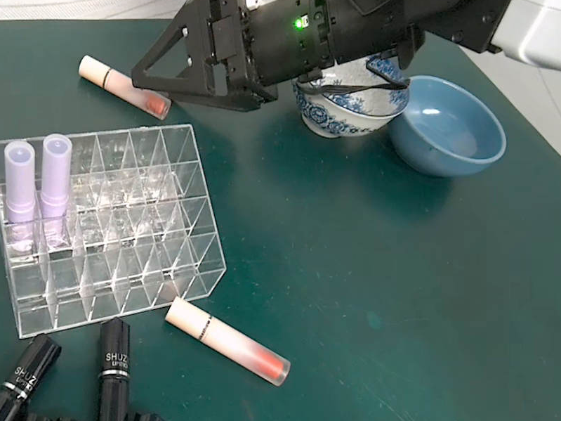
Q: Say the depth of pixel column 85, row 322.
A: 29.5 cm
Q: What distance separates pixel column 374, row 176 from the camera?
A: 52.5 cm
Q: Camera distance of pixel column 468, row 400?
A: 40.4 cm
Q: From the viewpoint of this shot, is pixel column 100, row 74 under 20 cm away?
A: No
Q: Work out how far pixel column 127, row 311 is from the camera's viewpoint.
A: 31.4 cm
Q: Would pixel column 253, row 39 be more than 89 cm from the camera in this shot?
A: No
